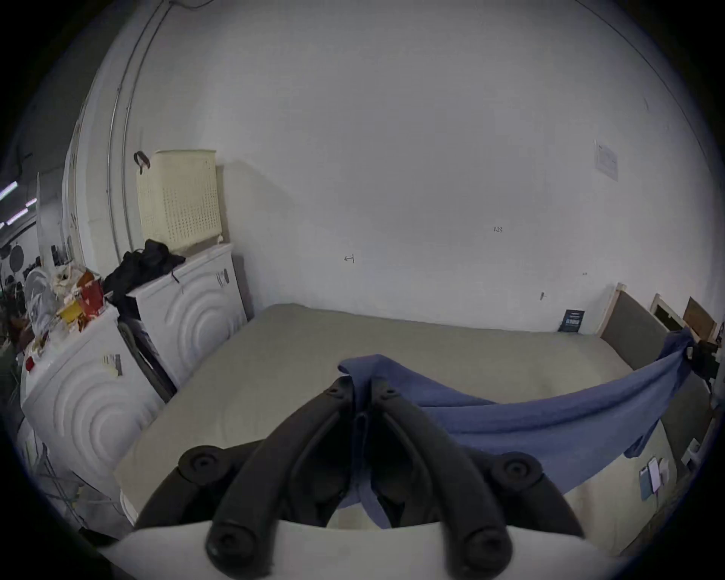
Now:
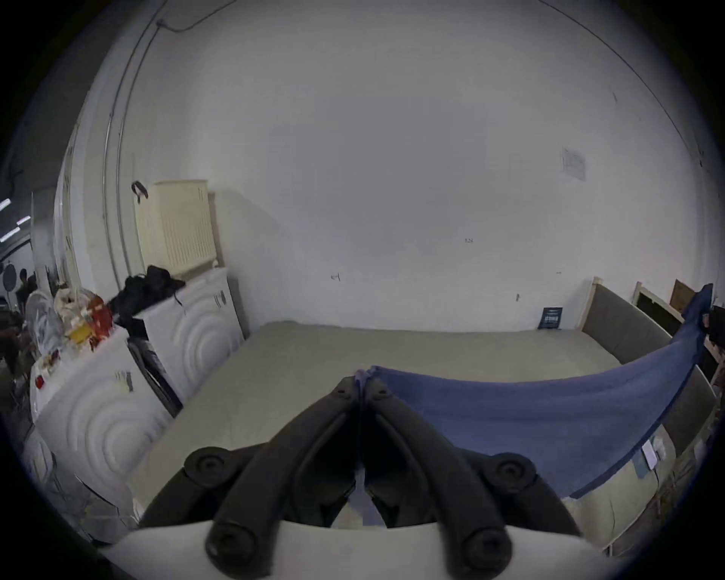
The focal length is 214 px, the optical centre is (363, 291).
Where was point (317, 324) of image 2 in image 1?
[326, 309]
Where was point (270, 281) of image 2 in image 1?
[277, 260]
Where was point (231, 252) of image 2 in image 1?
[238, 227]
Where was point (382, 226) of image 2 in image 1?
[404, 206]
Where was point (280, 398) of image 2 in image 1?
[280, 389]
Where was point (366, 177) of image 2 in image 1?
[389, 151]
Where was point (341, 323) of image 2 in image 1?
[352, 310]
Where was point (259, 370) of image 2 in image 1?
[260, 357]
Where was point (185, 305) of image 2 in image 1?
[183, 283]
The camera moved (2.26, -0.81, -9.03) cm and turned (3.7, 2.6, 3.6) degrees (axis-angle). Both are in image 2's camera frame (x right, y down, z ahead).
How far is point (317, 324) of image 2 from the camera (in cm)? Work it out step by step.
Match in image 1: (326, 309)
Lens distortion: small
Corrected for the turn = (326, 309) rotated by (-3.7, -2.6, -3.6) degrees = (317, 326)
Disparity in y = 326 - 324 = 2 px, too small to triangulate
Depth by eye ~ 116.3 cm
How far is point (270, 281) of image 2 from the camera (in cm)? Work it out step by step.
Match in image 1: (277, 260)
Lens distortion: small
Corrected for the turn = (277, 260) rotated by (-3.7, -2.6, -3.6) degrees = (265, 279)
Disparity in x = 265 - 270 = -5 px, too small to triangulate
Depth by eye ~ 111.4 cm
